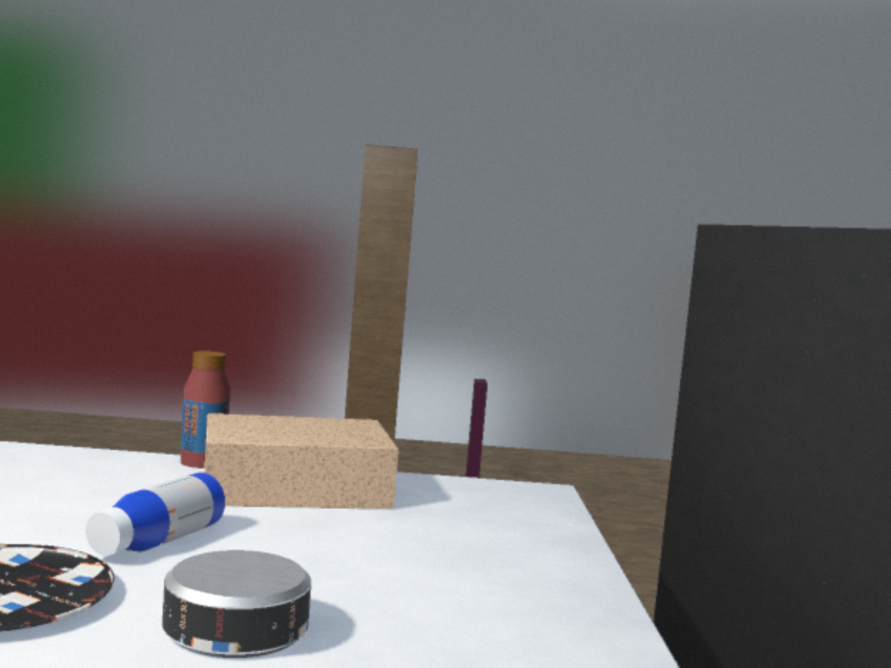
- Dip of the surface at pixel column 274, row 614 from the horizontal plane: 90°
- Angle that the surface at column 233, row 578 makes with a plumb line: 90°
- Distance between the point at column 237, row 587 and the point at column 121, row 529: 145 mm
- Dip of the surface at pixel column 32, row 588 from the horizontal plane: 0°
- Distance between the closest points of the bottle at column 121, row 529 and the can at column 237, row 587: 81 mm
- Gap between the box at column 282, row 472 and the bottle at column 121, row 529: 41 mm
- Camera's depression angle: 7°
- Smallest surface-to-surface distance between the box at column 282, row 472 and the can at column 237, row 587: 201 mm
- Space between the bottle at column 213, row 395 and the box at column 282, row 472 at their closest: 5 mm
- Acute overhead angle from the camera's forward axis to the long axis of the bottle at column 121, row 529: 24°
